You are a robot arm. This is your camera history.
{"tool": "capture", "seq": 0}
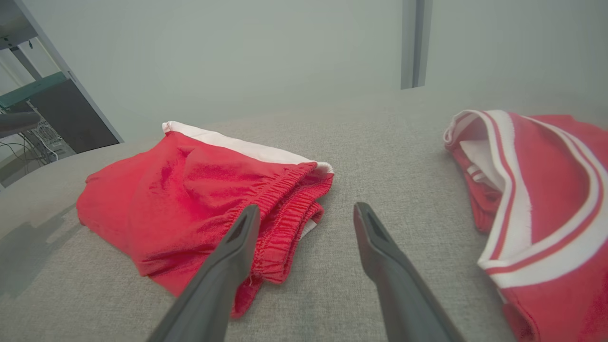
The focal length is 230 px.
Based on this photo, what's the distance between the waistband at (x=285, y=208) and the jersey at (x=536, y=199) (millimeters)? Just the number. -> 149
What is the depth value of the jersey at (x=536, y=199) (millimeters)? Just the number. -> 128
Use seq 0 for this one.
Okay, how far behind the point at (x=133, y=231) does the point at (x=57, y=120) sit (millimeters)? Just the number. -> 834
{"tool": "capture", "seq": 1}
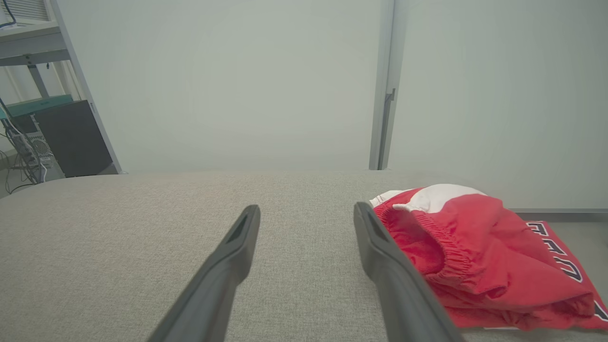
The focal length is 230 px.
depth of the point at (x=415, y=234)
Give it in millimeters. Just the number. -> 231
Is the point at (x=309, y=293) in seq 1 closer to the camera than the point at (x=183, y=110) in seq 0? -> Yes.
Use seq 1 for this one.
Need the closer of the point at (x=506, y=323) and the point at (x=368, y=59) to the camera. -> point at (x=506, y=323)
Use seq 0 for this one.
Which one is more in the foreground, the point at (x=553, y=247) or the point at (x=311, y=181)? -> point at (x=553, y=247)
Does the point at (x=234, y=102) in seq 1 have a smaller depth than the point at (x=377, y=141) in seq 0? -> No.
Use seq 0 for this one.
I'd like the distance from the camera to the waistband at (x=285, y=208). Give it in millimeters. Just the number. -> 161
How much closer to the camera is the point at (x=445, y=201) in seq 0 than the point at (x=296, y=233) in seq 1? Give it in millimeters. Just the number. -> 144
